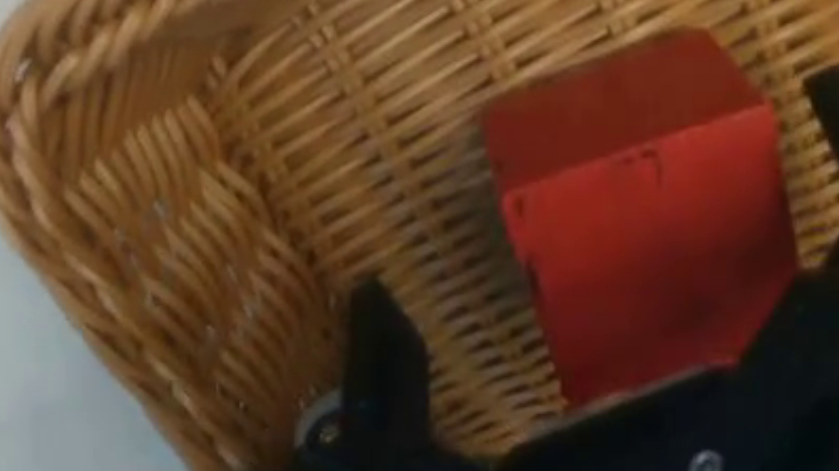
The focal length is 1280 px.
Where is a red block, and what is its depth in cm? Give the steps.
Position in the image: (638, 172)
Edges: (516, 252), (781, 175)
Size in pixels = √((781 - 516)² + (252 - 175)²) = 276 px
Actual size ≈ 4.8 cm
Depth = focal length × actual size / size in pixels = 1280 × 4.8 / 276 = 22.3 cm
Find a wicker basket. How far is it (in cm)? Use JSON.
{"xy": [225, 128], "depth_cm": 28.1}
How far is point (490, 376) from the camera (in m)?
0.313
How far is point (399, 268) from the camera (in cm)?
29.7
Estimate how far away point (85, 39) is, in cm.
22.1
